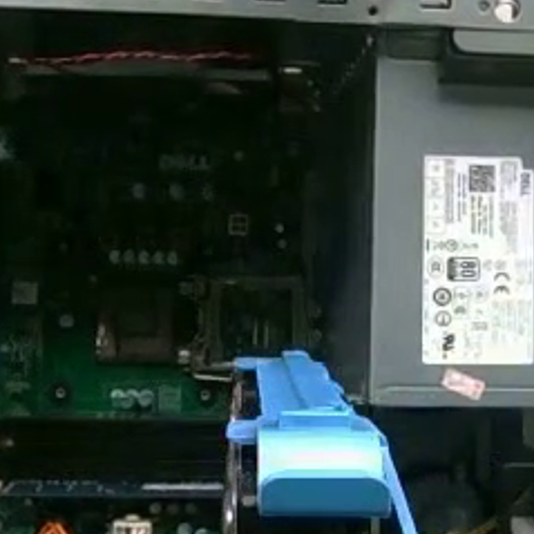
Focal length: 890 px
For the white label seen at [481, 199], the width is 42 mm.
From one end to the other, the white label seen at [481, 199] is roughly 77 mm.
